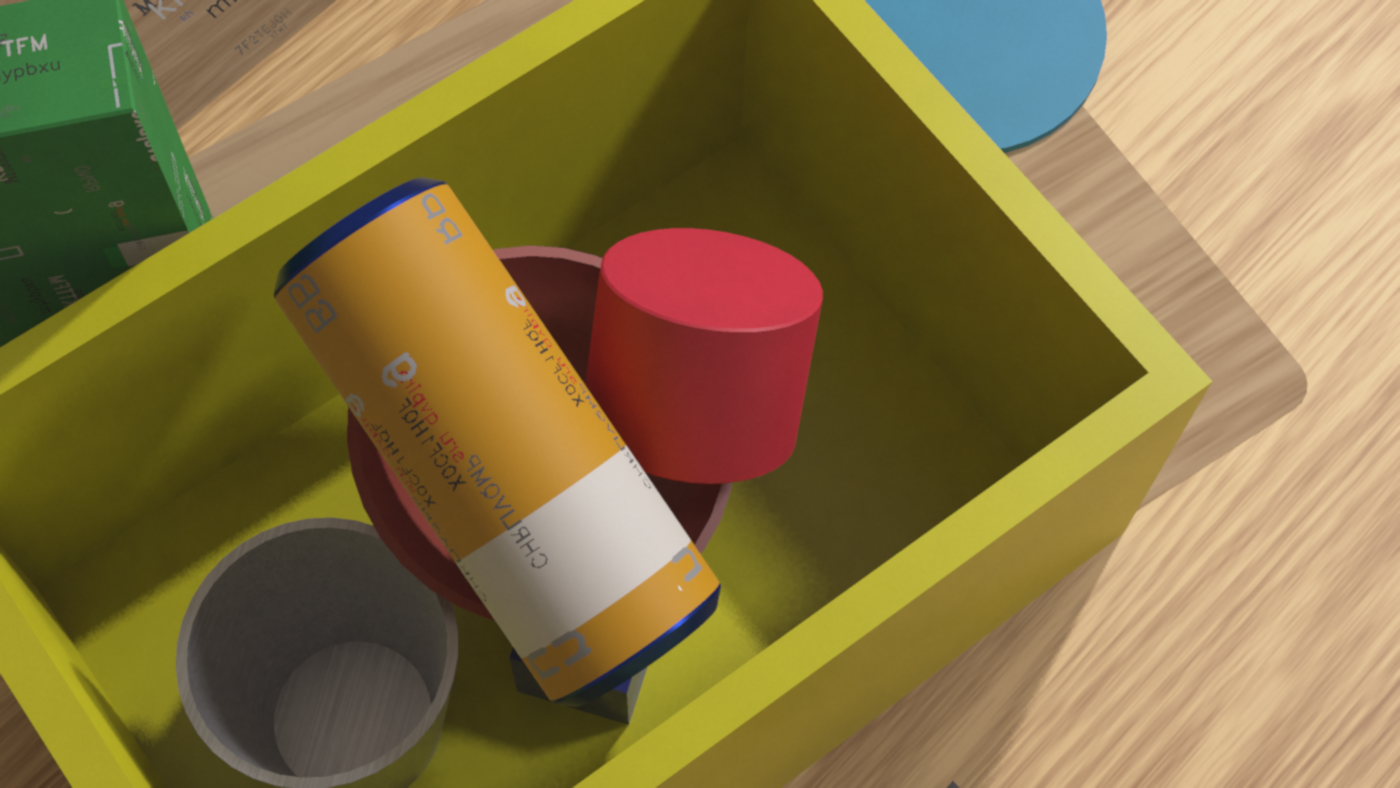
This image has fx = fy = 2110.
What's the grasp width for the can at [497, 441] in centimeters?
5.2
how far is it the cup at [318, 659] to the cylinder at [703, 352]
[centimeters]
18.7
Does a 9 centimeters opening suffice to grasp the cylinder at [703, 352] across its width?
Yep.
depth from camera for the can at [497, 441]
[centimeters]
51.7
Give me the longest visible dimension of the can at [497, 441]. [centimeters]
13.3
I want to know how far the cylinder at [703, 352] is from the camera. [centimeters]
53.6
